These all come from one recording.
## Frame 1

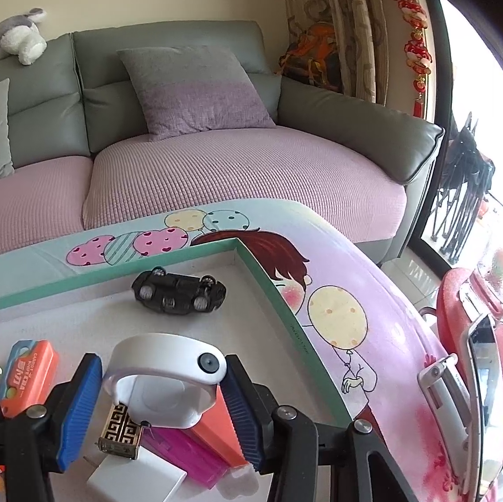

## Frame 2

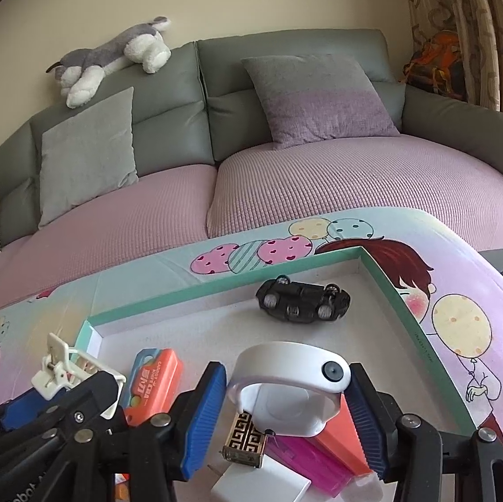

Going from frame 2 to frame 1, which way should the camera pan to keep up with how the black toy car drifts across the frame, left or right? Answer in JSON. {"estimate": "left"}
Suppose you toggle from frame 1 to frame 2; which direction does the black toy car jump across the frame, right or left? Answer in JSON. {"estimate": "right"}
